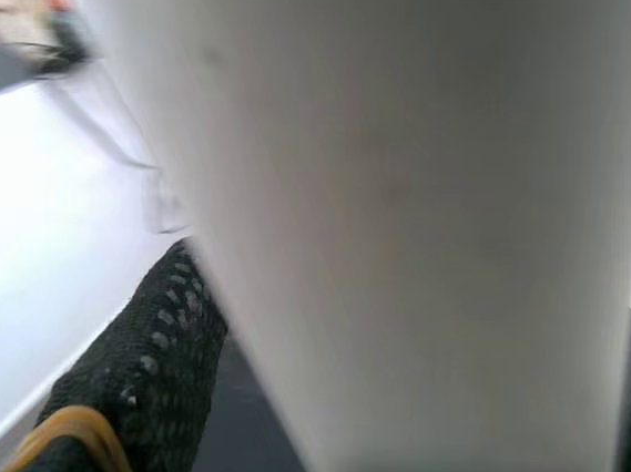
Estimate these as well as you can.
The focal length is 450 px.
[request] How far is the spot at (492, 47) from me, looking through this camera?
[reply] Somewhere near 3.9 cm.
[request] What depth would a depth sensor at the camera report for the spot at (405, 181)?
[reply] Its depth is about 4.5 cm.
[request] The spot at (429, 177) closer than 10 cm to the lens? Reply YES or NO.
[reply] YES
[request] I'd like to know the distance between the spot at (623, 33) and the spot at (170, 452).
[reply] Approximately 7.2 cm.
[request] What's the range from the camera to the spot at (170, 452)?
[reply] 6.2 cm from the camera.
[request] How far does the spot at (623, 33) lie from the point of view of this shot?
[reply] I'd say 4.0 cm.
[request] Give me the depth of the spot at (224, 181).
[reply] Maybe 5.3 cm.
[request] Estimate depth: the spot at (154, 311).
[reply] 6.5 cm.
